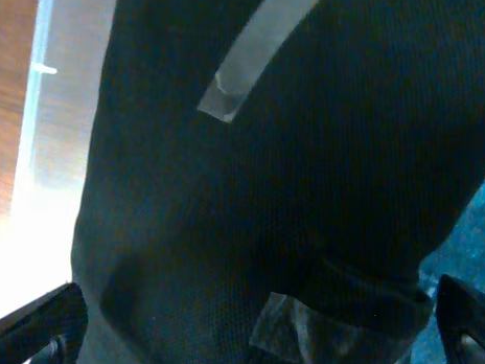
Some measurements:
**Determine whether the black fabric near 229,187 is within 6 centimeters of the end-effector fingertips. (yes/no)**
Yes

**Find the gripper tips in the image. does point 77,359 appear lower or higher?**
Lower

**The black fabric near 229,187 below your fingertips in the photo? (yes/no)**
No

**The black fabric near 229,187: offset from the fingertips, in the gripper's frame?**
0.5 centimeters left, then 2.9 centimeters up, then 1.5 centimeters forward

